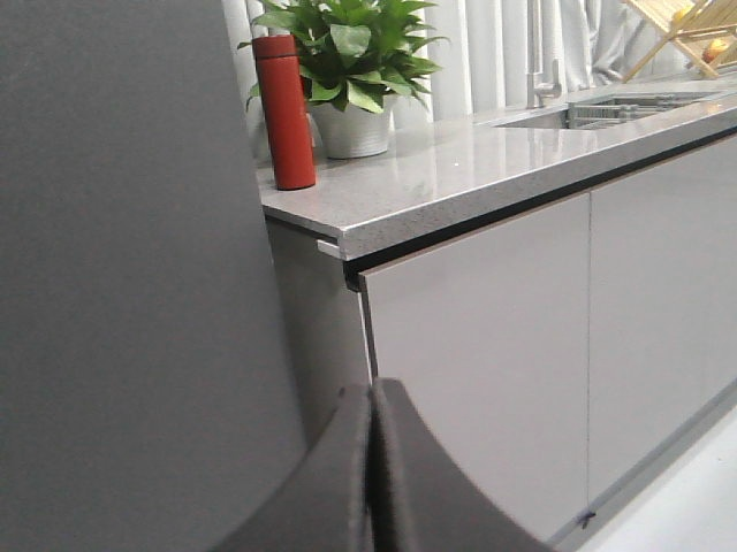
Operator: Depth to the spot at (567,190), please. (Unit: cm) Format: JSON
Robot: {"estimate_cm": 95.4}
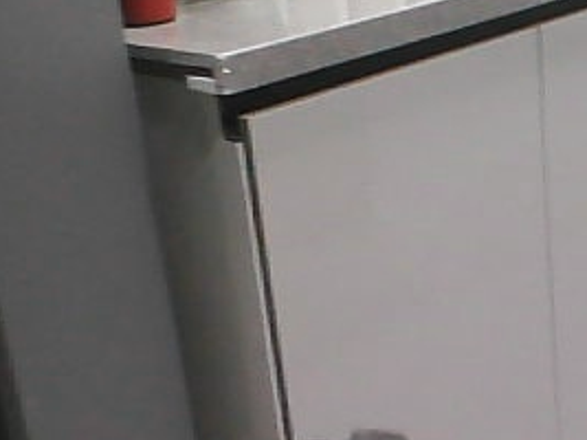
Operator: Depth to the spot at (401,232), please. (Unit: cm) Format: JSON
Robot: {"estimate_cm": 133.8}
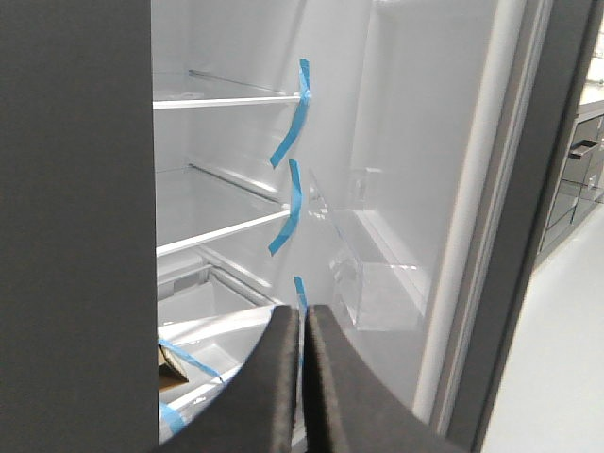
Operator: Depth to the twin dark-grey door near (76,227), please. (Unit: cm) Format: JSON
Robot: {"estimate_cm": 31.6}
